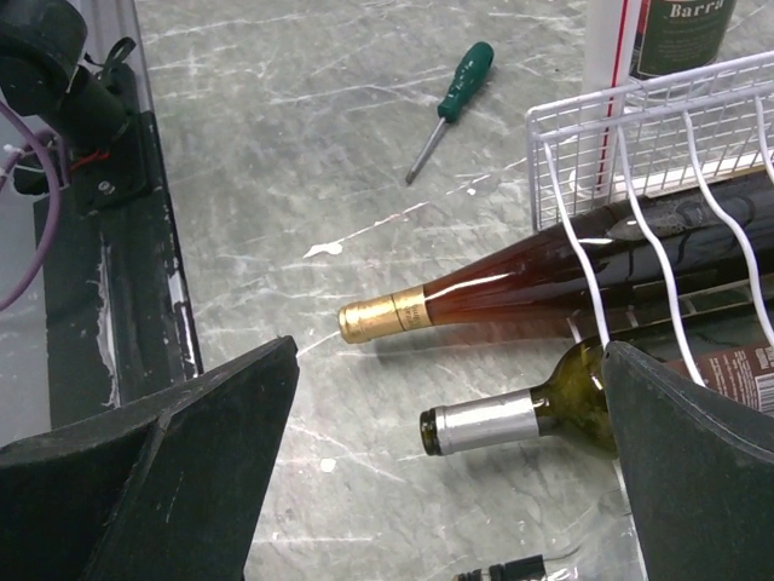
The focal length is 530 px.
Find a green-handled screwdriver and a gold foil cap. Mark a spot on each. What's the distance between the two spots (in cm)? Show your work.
Green-handled screwdriver: pixel (473, 69), depth ≈ 48.4 cm
Gold foil cap: pixel (394, 314), depth ≈ 35.4 cm
Offset across the image ≈ 22.6 cm
Depth offset = 48.4 - 35.4 = 13.0 cm
Distance = √(offset across the image² + depth offset²) = √(22.6² + 13.0²) = 26.1 cm
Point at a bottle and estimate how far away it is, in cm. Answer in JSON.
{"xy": [519, 285], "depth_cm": 34.2}
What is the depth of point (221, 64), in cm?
57.3
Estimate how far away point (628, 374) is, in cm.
12.5
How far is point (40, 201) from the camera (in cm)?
50.9
